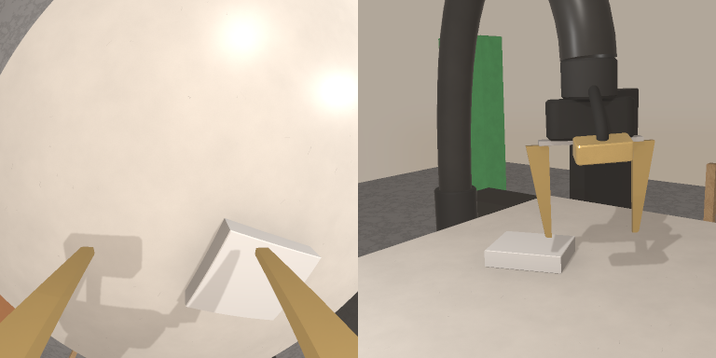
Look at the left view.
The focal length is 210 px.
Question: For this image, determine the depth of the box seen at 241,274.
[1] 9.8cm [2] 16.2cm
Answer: [2] 16.2cm

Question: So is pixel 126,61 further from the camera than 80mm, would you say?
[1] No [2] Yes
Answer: [2] Yes

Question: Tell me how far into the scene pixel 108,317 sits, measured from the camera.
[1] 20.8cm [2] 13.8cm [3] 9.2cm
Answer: [1] 20.8cm

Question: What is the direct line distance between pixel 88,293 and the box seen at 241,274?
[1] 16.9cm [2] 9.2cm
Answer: [1] 16.9cm

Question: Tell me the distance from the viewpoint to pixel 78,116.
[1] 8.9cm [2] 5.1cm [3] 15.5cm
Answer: [3] 15.5cm

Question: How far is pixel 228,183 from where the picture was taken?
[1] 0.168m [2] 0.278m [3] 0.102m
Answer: [1] 0.168m

